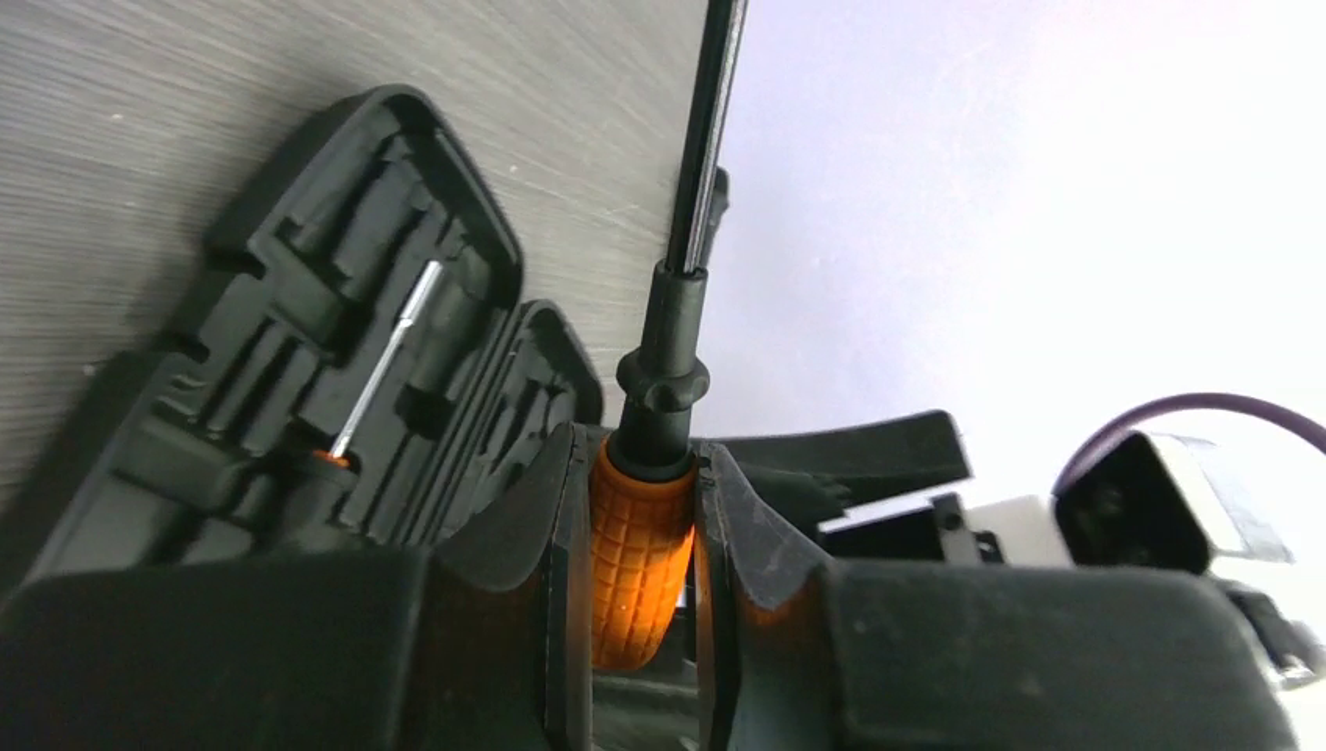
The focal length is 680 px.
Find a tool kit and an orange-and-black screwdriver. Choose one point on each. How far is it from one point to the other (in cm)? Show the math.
Tool kit: at (343, 399), depth ≈ 27.4 cm
Orange-and-black screwdriver: at (641, 481), depth ≈ 13.0 cm
Gap across the image ≈ 12.7 cm
Depth gap = 27.4 - 13.0 = 14.4 cm
Straight-line distance = √(gap across the image² + depth gap²) = √(12.7² + 14.4²) = 19.2 cm
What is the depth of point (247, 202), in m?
0.231
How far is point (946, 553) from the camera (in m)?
0.204
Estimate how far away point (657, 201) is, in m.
0.632
